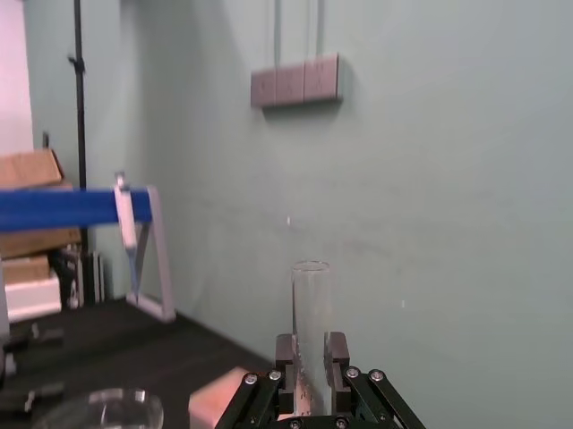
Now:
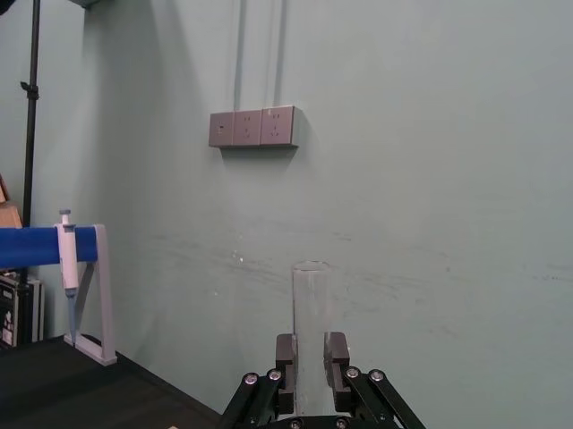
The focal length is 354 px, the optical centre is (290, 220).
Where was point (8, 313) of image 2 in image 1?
[73, 282]
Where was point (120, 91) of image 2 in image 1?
[159, 60]
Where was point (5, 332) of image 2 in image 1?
[72, 300]
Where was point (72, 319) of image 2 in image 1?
[134, 277]
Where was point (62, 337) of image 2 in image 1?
[123, 298]
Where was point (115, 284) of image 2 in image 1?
[167, 251]
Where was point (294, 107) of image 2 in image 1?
[338, 57]
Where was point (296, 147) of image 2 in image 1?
[342, 101]
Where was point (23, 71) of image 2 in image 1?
[69, 46]
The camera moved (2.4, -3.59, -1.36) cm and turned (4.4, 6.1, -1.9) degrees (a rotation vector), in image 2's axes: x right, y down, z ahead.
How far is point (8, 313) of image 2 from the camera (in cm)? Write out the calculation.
In image 1: (73, 282)
Lens distortion: small
Without the rotation = (73, 282) rotated by (-4.4, -6.1, 1.9) degrees = (10, 308)
Shift in y = 308 - 313 = -5 px, too small to triangulate
Depth by eye ≈ 148.4 cm
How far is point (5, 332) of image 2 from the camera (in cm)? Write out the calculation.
In image 1: (72, 300)
Lens distortion: small
Without the rotation = (72, 300) rotated by (-4.4, -6.1, 1.9) degrees = (7, 328)
Shift in y = 328 - 332 = -4 px, too small to triangulate
Depth by eye ≈ 148.7 cm
